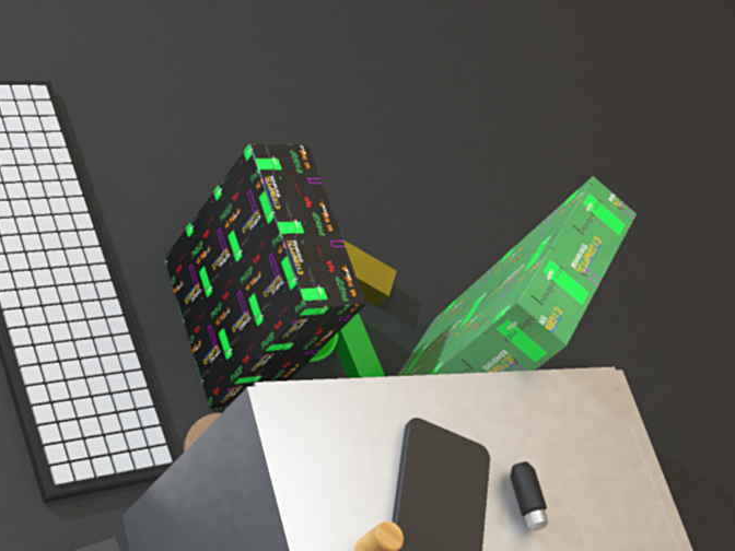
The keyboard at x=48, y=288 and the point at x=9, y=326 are 6 centimeters apart.
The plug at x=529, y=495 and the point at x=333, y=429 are 17 centimeters apart.
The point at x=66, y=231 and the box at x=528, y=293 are 45 centimeters apart.
